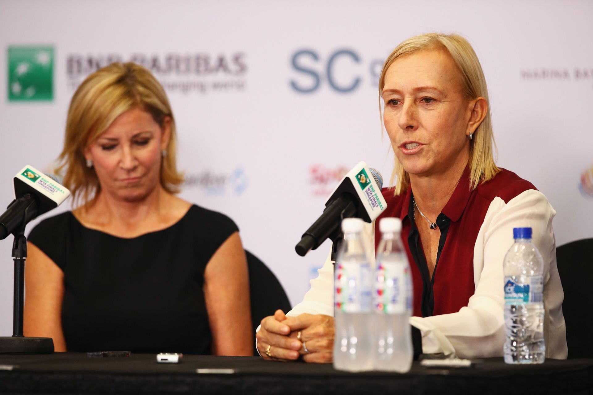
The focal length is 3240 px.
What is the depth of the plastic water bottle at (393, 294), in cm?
490.2
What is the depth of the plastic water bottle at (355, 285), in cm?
491.1
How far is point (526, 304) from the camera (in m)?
5.115
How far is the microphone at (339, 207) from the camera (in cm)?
511.6
